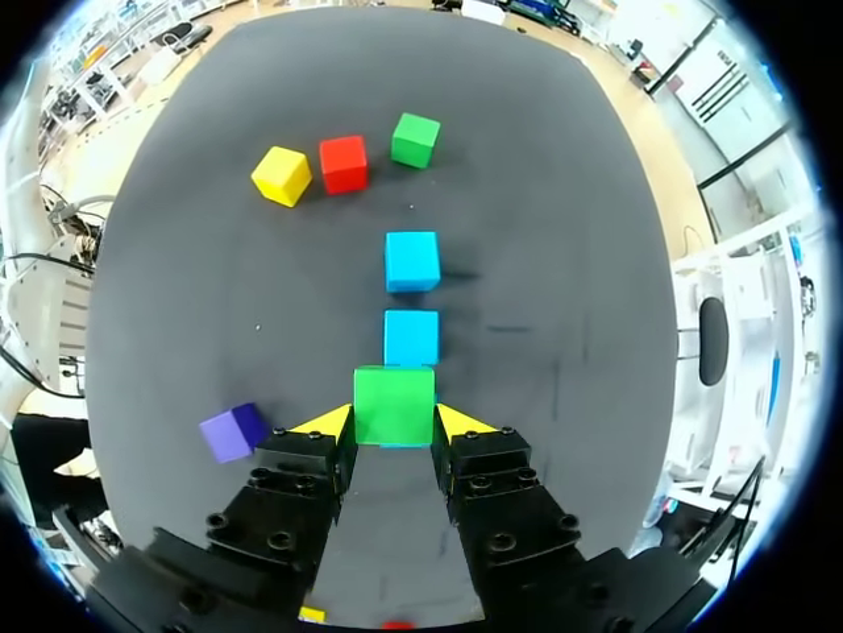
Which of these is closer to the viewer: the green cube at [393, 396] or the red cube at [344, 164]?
The green cube is closer.
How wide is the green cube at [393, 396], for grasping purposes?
Probably around 29 millimetres.
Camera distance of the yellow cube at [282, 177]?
Roughly 159 millimetres from the viewpoint.
